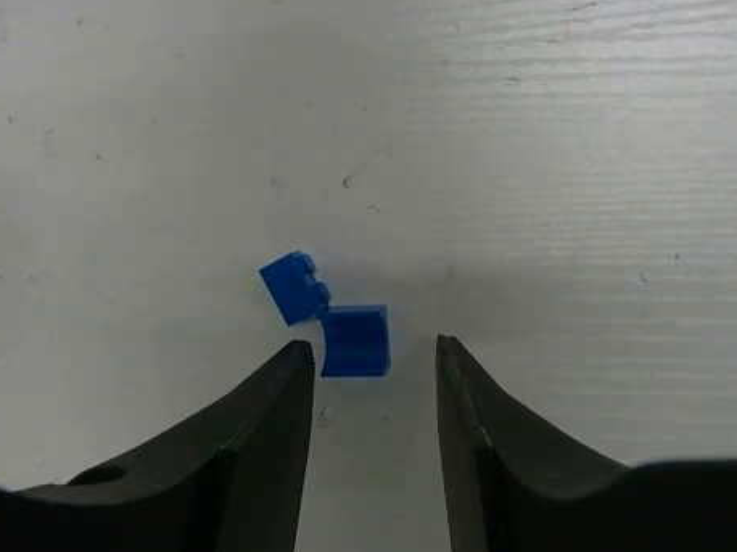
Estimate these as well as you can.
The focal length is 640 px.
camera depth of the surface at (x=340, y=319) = 16 cm
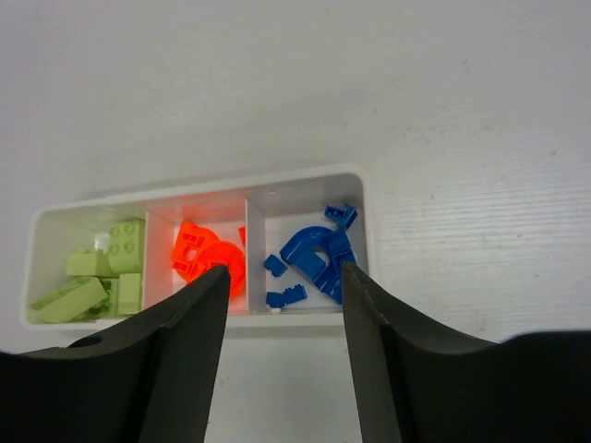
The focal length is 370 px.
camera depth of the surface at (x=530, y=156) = 26 cm
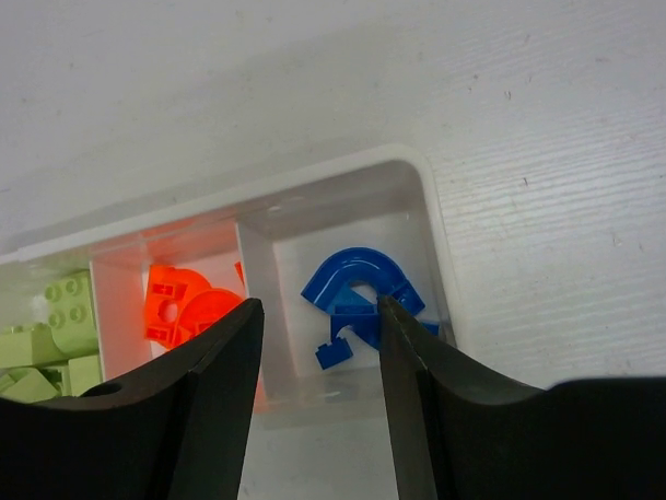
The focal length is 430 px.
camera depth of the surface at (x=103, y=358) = 22 cm
